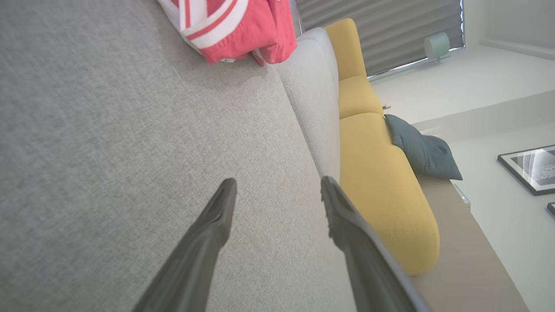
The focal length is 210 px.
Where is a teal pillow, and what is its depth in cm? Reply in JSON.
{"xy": [420, 149], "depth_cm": 119.2}
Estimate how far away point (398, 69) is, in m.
3.17
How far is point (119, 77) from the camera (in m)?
0.12
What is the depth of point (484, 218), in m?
1.17
